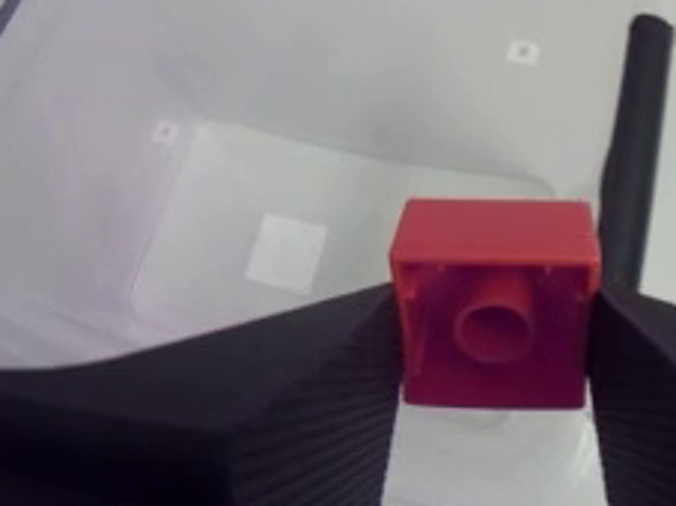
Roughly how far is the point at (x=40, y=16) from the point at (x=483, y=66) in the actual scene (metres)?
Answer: Approximately 0.404 m
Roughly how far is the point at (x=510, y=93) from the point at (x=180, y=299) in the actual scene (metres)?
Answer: Approximately 0.221 m
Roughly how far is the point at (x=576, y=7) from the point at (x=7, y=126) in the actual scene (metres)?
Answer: Approximately 0.428 m
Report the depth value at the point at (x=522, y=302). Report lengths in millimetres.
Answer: Approximately 96 mm
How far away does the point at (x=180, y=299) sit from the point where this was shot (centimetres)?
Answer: Approximately 39.3 cm
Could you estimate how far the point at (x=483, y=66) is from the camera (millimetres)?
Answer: Approximately 283 mm
